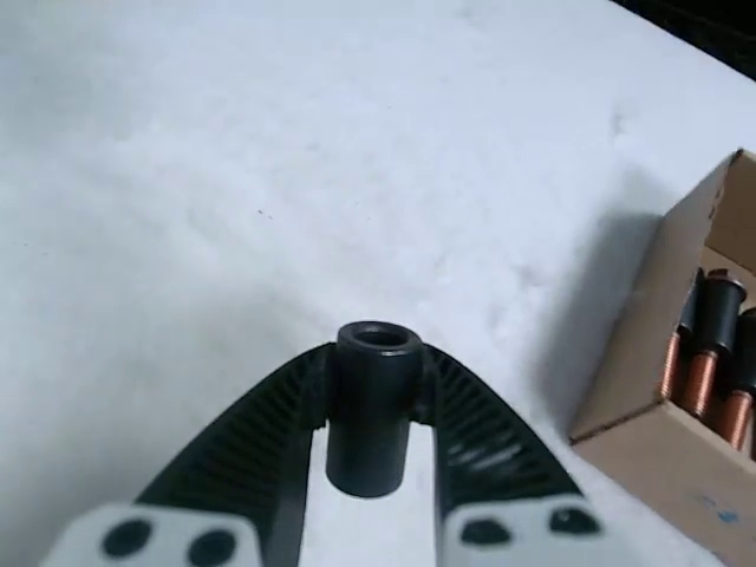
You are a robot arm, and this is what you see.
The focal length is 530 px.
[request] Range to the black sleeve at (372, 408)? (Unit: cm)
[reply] About 12.0 centimeters.
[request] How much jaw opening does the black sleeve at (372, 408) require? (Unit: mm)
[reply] About 19 millimeters.
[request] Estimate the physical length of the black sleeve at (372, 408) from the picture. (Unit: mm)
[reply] About 42 millimeters.
